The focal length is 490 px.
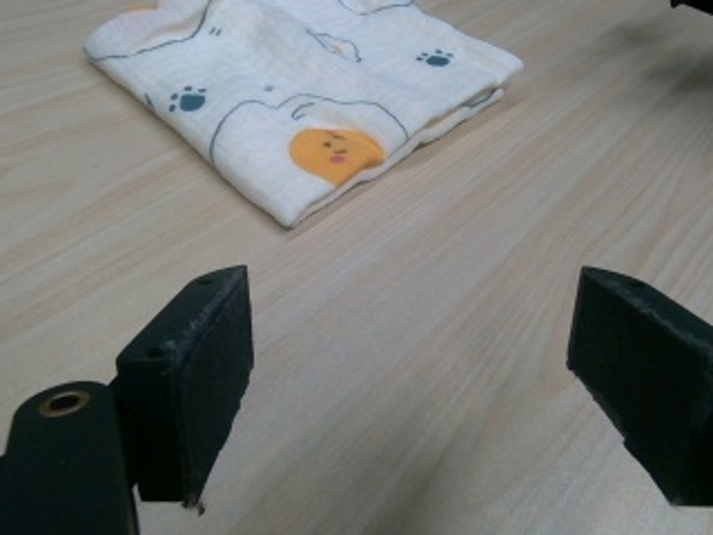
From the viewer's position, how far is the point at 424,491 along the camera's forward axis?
122 millimetres

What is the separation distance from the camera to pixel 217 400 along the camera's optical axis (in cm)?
7.7

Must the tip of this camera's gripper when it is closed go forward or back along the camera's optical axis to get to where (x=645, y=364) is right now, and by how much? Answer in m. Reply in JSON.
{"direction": "back", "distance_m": 0.038}

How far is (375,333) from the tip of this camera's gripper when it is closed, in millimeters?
40

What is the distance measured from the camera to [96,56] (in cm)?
21.6

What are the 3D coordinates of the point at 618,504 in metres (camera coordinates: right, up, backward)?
(0.069, -0.062, -0.124)

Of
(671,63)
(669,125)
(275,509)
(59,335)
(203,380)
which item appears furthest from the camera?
(671,63)

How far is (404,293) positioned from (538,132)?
122 millimetres

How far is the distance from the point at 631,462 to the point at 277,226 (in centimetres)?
13.3

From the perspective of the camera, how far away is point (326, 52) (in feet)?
0.72

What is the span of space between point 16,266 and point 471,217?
156mm

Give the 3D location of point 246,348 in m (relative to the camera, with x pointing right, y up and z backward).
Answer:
(-0.021, -0.015, -0.091)

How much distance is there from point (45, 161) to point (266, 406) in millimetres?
132

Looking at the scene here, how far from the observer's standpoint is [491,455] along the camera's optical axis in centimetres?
12.9

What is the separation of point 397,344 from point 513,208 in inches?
3.22

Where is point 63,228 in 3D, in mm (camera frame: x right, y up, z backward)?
(-99, 13, -165)

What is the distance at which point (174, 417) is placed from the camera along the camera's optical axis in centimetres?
6.6

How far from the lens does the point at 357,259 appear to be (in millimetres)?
168

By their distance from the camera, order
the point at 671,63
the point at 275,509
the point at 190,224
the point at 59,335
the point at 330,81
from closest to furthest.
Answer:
the point at 275,509 < the point at 59,335 < the point at 190,224 < the point at 330,81 < the point at 671,63

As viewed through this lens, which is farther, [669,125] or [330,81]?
[669,125]

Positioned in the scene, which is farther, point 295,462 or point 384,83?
point 384,83

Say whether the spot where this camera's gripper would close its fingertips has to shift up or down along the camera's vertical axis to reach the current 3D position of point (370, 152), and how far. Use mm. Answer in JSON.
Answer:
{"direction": "up", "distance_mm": 53}

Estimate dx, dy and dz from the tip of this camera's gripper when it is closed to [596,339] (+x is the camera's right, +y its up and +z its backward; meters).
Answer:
(0.031, -0.006, 0.026)

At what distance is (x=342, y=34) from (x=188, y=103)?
3.79 inches

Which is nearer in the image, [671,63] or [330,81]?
[330,81]

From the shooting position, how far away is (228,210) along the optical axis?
177 mm

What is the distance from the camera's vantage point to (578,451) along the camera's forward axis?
0.13 m
